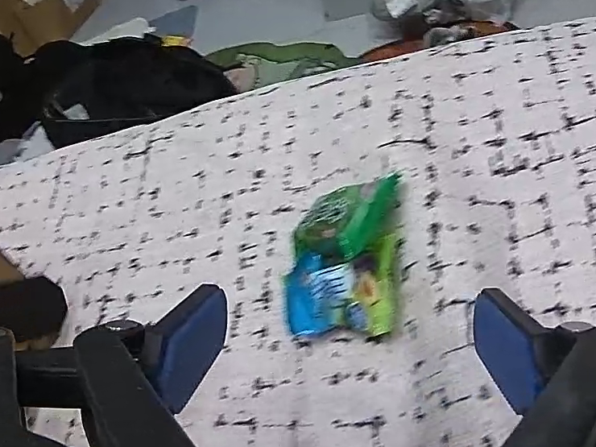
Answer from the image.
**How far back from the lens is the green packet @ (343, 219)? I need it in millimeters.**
289

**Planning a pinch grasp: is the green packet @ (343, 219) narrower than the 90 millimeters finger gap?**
yes

